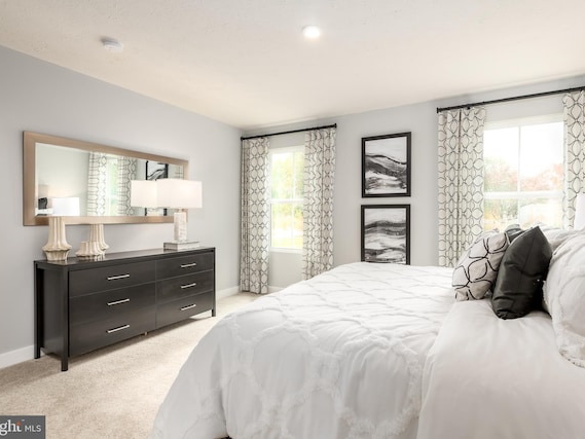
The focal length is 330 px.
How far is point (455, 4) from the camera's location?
2.10 meters

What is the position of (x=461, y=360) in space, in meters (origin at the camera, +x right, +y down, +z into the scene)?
(0.53, 0.44, 1.04)

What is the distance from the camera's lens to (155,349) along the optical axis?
303cm

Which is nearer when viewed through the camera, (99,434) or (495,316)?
(495,316)

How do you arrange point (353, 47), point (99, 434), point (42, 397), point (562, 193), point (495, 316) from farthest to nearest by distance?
point (562, 193) > point (353, 47) > point (42, 397) > point (99, 434) > point (495, 316)

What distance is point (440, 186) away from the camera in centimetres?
376

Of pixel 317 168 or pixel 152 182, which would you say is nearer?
pixel 152 182

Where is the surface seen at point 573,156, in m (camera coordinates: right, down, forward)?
(2.70, -0.60, 3.12)

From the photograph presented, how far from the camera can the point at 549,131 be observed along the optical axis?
11.0ft

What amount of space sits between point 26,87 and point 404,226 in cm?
398

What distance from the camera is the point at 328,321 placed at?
1.47 m

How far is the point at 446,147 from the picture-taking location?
3.71m

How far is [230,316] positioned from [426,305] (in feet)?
3.27

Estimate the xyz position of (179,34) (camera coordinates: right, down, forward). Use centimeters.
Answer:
(-84, -138, 252)

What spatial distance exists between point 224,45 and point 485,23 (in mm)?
1935

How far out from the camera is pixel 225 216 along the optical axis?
5.02 metres

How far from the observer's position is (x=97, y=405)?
6.95 feet

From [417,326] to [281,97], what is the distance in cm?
317

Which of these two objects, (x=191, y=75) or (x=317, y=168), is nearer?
(x=191, y=75)

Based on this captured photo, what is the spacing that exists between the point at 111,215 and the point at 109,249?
362 millimetres

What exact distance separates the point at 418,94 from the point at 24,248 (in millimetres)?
4110

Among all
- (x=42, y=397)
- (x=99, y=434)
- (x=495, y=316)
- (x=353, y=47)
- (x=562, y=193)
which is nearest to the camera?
(x=495, y=316)

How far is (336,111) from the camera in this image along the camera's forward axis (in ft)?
14.3
